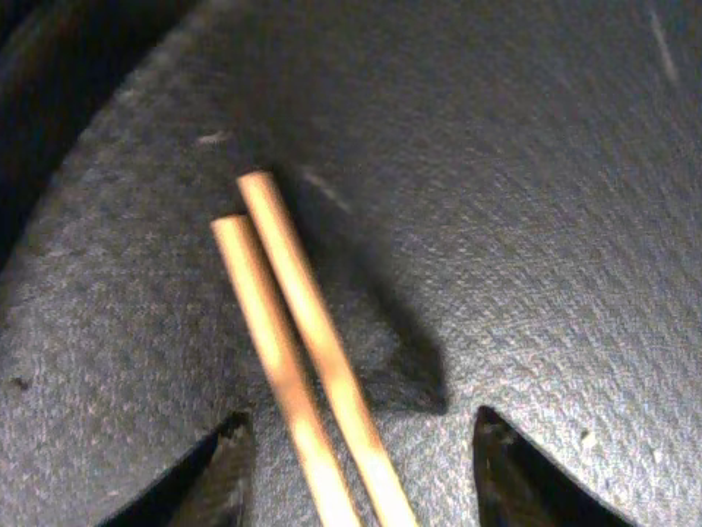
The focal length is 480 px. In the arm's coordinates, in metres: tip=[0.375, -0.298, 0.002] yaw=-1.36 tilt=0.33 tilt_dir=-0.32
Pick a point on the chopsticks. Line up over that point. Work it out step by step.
Chopsticks: at (277, 316)
Spot straight below the gripper: (363, 432)
Error right in the image ≈ -0.016 m
Error up in the image ≈ 0.024 m
Image right, in the arm's axes = (cos(yaw), sin(yaw)) = (cos(-1.36), sin(-1.36)) = (0.209, -0.978)
Image up, in the arm's axes = (-sin(yaw), cos(yaw)) = (0.978, 0.209)
Move = error right × image right + error up × image up = -0.016 × (0.209, -0.978) + 0.024 × (0.978, 0.209) = (0.020, 0.021) m
Goal = tip + move = (0.375, -0.298) + (0.020, 0.021) = (0.395, -0.277) m
Length of the move = √(0.020² + 0.021²) = 0.029 m
Lined up already (within 0.02 m)? 0.029 ≥ 0.02, so no
